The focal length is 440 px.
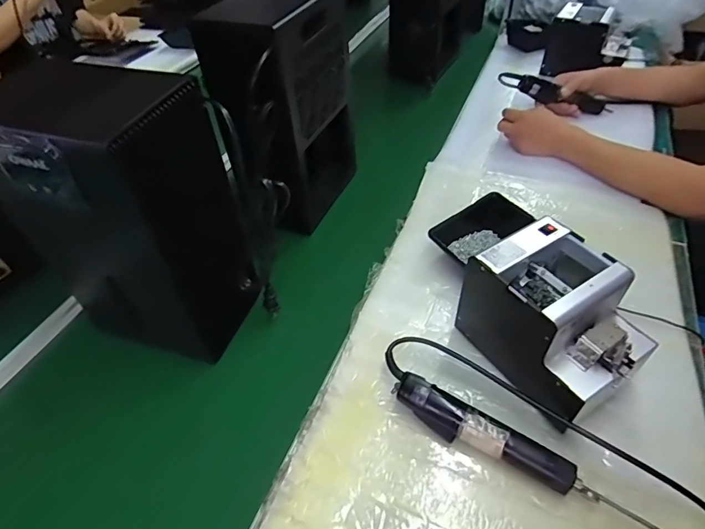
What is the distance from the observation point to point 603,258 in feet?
1.641

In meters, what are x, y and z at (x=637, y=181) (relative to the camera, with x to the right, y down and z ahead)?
(0.490, -0.144, 0.759)

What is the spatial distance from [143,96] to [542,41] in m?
1.066

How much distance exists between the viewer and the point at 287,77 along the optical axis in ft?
1.949

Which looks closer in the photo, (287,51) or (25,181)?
(25,181)

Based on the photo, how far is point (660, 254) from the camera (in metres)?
0.674

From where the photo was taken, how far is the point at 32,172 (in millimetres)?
417

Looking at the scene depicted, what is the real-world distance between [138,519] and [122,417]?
15.7 centimetres

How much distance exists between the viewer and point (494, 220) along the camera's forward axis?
27.54 inches

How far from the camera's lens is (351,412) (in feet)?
1.745

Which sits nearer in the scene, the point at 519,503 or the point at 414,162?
the point at 519,503

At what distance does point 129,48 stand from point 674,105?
61.70 inches

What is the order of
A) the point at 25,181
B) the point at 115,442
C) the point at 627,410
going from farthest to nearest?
the point at 115,442
the point at 627,410
the point at 25,181

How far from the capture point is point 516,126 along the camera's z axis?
84.7 centimetres

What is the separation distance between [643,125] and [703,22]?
23.50 inches

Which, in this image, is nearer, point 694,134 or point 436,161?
point 436,161

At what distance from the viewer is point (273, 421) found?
2.670 ft

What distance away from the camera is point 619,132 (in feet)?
3.338

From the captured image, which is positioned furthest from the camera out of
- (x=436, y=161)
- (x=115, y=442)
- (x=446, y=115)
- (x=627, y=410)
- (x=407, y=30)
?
(x=446, y=115)

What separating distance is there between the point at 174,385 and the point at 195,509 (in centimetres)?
20.5

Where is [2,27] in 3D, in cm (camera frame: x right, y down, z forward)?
(-102.7, -69.5, 129.4)

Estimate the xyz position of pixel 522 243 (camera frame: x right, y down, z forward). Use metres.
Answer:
(0.196, -0.024, 0.508)

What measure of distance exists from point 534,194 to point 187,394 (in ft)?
2.332
